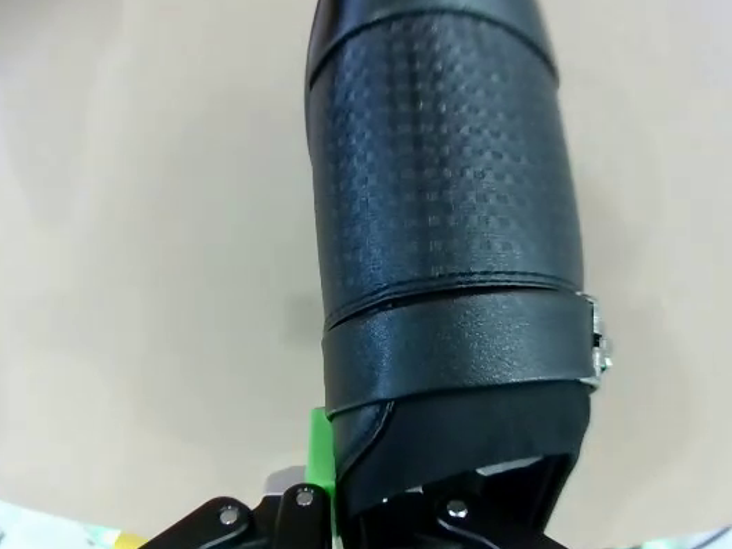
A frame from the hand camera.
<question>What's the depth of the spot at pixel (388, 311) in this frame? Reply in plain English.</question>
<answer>It's 98mm away.</answer>
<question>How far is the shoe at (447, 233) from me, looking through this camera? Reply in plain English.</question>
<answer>About 96mm from the camera.</answer>
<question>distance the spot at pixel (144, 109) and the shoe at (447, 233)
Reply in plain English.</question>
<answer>About 208mm apart.</answer>
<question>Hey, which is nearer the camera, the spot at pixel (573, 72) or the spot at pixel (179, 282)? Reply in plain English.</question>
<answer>Pretty sure it's the spot at pixel (573, 72).</answer>
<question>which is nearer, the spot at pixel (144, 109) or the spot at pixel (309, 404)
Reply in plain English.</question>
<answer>The spot at pixel (144, 109) is nearer.</answer>
